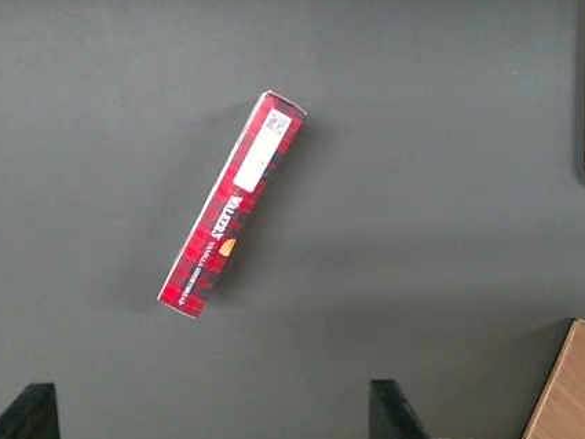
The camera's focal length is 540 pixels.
What is the Euclidean distance between the point at <328, 398> and the point at <525, 275>? In mm, please. Around 253 millimeters
What is the Euclidean distance between the point at <497, 154> and the point at <543, 200>? In mm, please. Around 72 millimeters
What is the Euclidean distance between the point at <216, 183> and the point at <11, 75>? In mm, please. Around 234 millimeters
At what distance from the camera does the point at <525, 275> appear? In mm, please. Around 600 millimeters
Can you tell how far the point at <11, 75> is from the camera? In mm, please. Around 512 millimeters
Please verify whether the lens is less than 300 millimeters from the point at <328, 398>. (Y/N) N
How far off is the point at <216, 183> from whoever took this picture? In mm, please. Around 533 millimeters
Give me the depth of the point at <543, 200>. In mm, please. Around 588 millimeters
